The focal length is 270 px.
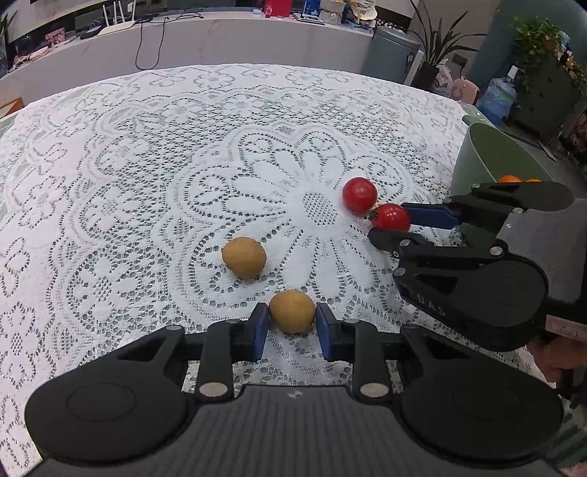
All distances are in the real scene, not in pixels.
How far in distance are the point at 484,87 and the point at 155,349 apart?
280.7 cm

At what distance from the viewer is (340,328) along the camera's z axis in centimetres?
11.1

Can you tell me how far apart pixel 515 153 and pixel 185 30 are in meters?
1.42

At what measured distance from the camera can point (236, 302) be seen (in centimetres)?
17.1

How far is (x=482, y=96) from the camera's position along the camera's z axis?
65.56 inches

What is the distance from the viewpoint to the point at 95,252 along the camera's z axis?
0.17 meters

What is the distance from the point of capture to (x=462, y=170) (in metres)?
0.21

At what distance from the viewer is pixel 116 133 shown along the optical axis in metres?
0.24

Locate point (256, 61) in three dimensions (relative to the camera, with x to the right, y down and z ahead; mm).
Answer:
(-205, -980, 1213)

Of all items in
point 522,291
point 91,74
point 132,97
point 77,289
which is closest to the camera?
point 522,291

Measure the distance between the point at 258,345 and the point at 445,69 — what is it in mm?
2191

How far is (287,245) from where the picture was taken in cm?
20.0

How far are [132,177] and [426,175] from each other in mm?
310

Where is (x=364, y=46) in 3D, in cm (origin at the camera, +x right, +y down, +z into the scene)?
(39.7, -113.1, 122.7)

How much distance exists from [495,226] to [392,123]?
24.9 centimetres

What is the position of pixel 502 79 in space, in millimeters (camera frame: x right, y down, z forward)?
(1721, -1374, 1453)

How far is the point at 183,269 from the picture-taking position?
175mm

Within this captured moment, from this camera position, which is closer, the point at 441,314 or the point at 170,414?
the point at 170,414

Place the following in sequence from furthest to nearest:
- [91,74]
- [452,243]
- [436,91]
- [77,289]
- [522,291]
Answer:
[436,91]
[91,74]
[452,243]
[77,289]
[522,291]

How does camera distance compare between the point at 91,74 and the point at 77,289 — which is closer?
the point at 77,289

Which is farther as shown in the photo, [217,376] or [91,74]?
[91,74]

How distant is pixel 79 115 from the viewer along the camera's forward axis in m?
0.25

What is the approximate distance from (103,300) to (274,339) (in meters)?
0.12
